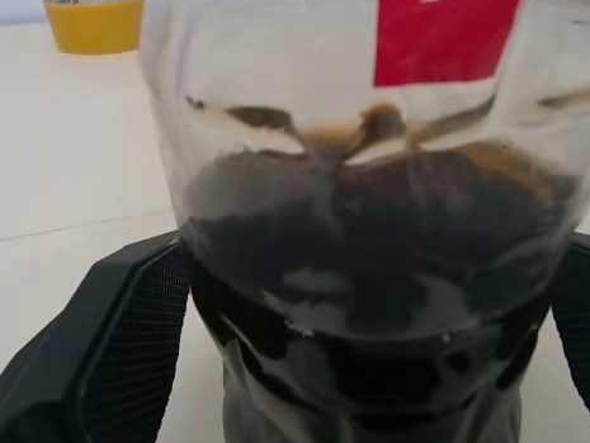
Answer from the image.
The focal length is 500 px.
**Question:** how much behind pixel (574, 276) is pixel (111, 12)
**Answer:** Pixel (111, 12) is farther from the camera than pixel (574, 276) by 34 cm.

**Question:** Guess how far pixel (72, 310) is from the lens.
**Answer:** Pixel (72, 310) appears at a camera distance of 7 cm.

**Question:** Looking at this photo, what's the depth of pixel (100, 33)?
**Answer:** By my estimate, pixel (100, 33) is 43 cm from the camera.

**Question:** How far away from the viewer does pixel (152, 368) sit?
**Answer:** The camera depth at pixel (152, 368) is 8 cm.

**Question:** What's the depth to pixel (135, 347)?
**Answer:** From where the picture was taken, pixel (135, 347) is about 7 cm away.

